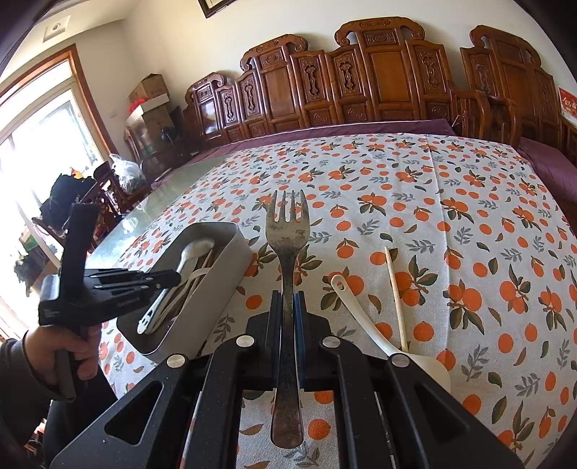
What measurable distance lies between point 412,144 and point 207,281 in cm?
53.4

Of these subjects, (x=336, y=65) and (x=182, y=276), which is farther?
(x=336, y=65)

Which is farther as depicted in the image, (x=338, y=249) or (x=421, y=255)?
(x=338, y=249)

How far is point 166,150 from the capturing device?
1.603m

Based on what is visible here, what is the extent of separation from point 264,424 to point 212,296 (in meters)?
0.152

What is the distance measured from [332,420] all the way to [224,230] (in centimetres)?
27.6

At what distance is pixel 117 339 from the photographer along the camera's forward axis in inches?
10.52

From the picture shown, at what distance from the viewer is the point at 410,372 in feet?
0.189

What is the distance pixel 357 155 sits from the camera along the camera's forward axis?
0.471m

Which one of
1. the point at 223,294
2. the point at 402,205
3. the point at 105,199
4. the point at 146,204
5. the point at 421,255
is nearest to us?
the point at 421,255

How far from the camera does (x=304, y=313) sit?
99mm

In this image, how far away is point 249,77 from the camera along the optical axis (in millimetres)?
1225

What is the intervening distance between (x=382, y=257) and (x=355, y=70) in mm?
1213

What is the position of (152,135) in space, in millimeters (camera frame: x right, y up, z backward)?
(-1218, 970, -1562)

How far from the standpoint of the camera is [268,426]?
0.472 ft

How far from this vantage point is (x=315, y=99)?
112.7 cm

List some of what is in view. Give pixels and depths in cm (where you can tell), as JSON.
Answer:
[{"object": "metal fork", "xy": [287, 224], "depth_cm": 13.6}, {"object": "white ceramic spoon", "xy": [364, 321], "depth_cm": 19.4}, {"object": "single chopstick", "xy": [395, 296], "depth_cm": 20.1}, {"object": "bare glass strip", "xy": [173, 188]}, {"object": "tray", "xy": [238, 249], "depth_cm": 28.0}]

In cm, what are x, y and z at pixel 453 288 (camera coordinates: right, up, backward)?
(17.4, -4.7, -18.2)
